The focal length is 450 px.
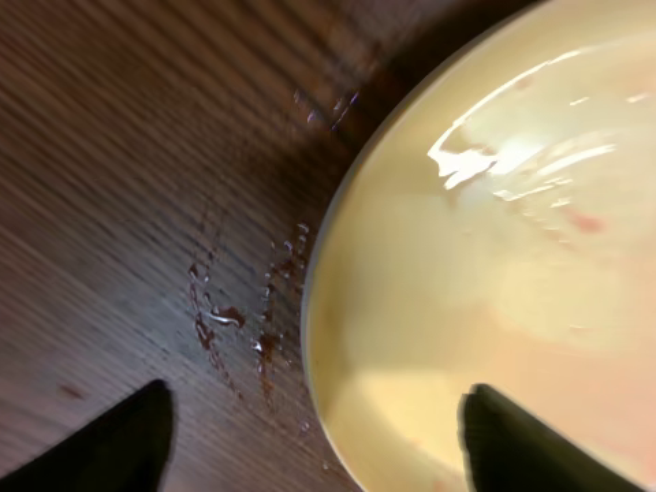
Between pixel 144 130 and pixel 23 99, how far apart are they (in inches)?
1.33

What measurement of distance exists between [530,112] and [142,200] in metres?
0.113

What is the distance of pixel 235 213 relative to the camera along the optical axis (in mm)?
136

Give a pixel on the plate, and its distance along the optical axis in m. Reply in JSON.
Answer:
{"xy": [428, 301], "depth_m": 0.136}

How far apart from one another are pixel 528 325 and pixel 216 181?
10.6 centimetres

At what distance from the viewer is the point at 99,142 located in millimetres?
127

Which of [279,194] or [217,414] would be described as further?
[217,414]

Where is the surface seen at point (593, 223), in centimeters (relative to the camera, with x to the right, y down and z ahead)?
(7.7, -0.7, 12.9)

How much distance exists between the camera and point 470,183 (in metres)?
0.124

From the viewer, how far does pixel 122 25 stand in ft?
0.383

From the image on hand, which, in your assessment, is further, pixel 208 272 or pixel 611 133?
pixel 208 272

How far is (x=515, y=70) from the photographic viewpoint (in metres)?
0.110

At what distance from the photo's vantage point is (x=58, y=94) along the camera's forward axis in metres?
0.122

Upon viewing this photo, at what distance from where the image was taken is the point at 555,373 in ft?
0.482

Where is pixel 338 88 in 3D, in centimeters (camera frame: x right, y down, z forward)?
(0.3, -4.4, 12.4)

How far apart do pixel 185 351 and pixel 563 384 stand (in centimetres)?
12.8

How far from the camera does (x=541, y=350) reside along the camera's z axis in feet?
0.471
